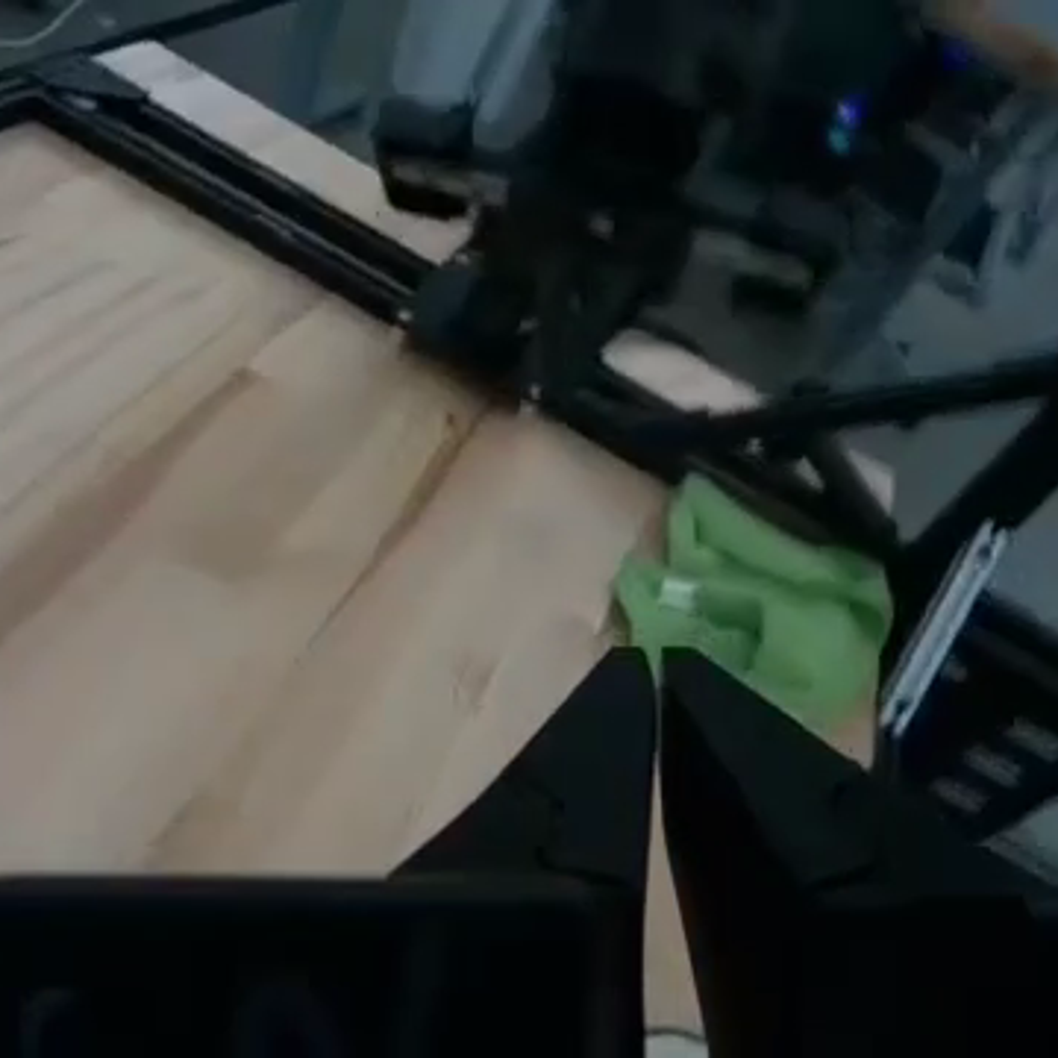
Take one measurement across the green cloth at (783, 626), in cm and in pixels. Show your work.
Actual size ≈ 19.1 cm
Edge pixels: (641, 555), (877, 673)
Size in pixels = √((877 - 641)² + (673 - 555)²) = 264 px
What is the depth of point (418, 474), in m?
0.62
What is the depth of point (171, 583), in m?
0.49
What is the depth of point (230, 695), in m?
0.46
